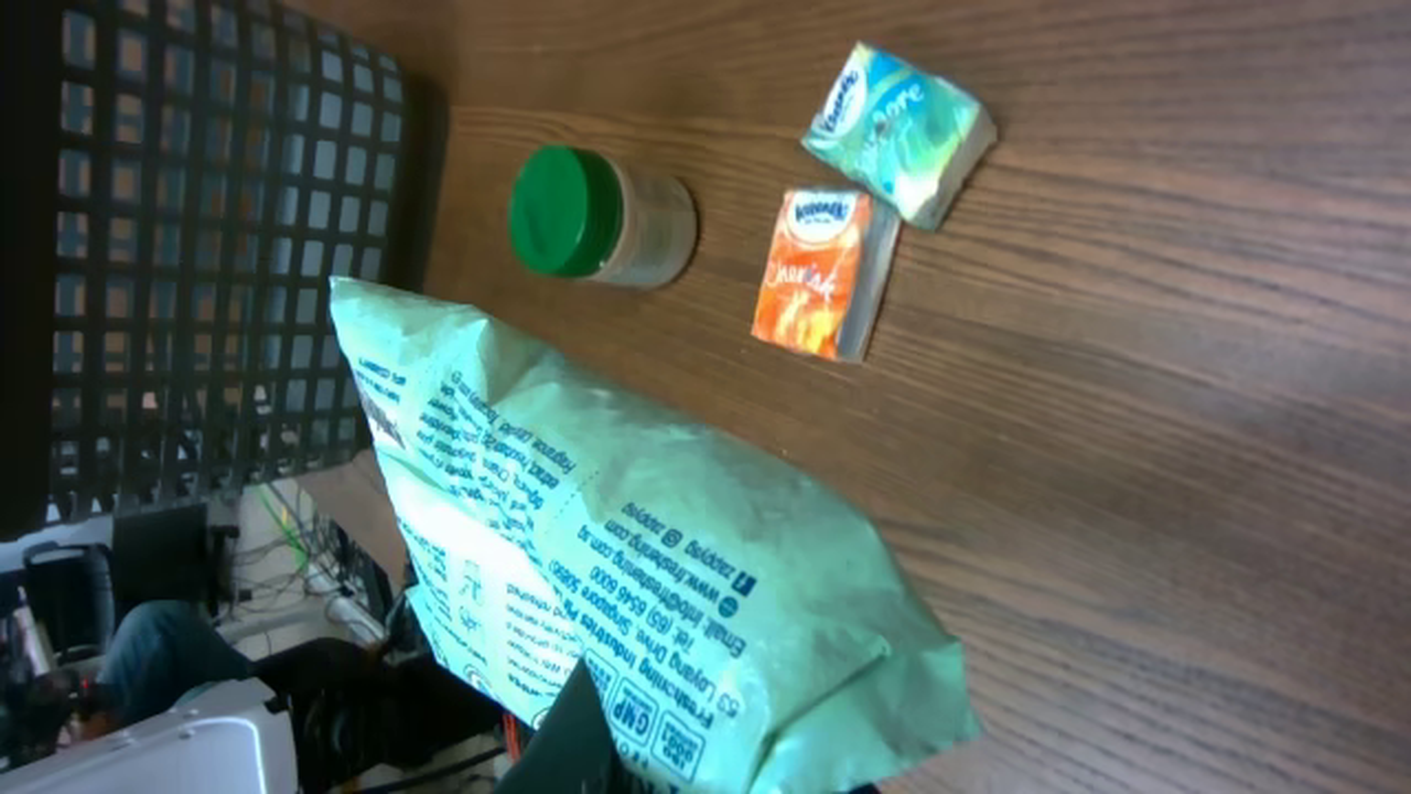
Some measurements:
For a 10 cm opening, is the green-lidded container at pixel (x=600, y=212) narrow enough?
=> Yes
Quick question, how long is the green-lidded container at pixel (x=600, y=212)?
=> Approx. 10.1 cm
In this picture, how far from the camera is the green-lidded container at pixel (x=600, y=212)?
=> Approx. 35.0 cm
